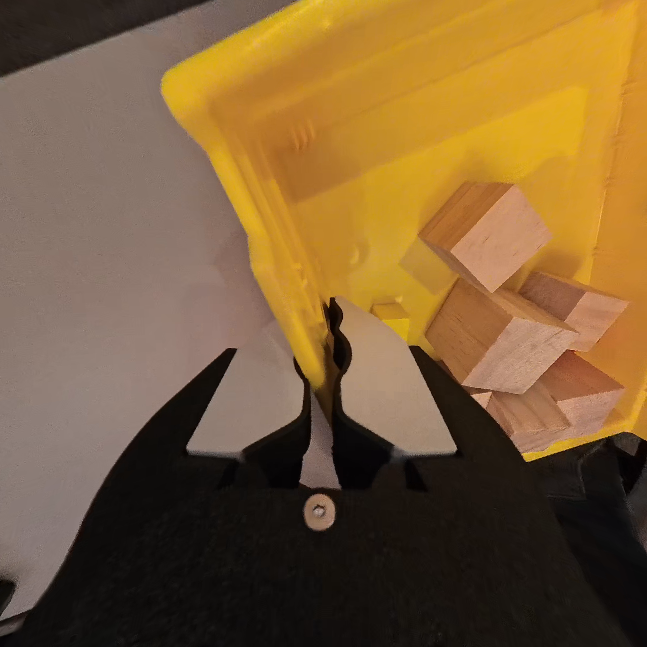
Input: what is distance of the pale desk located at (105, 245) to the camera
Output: about 22.2 centimetres
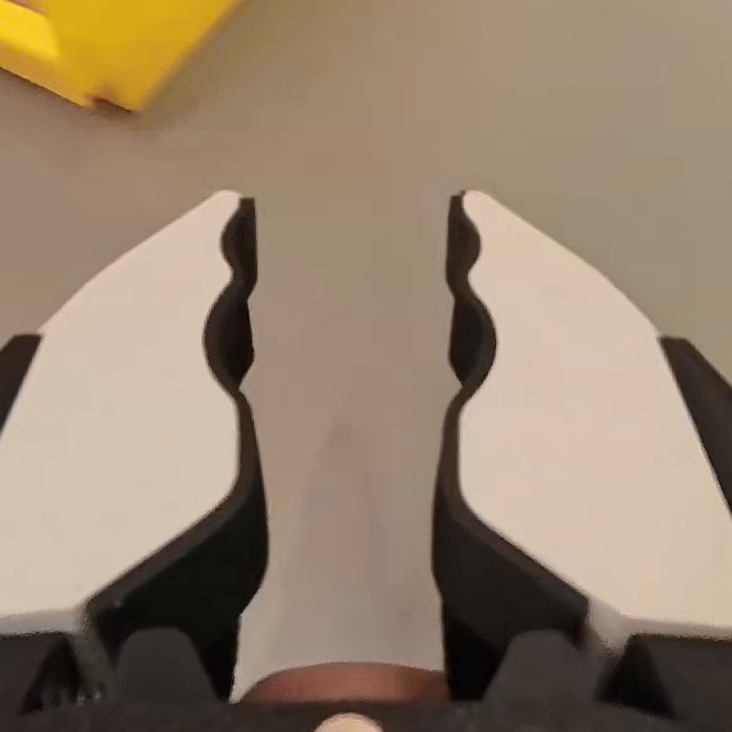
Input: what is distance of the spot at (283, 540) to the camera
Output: about 22.1 centimetres
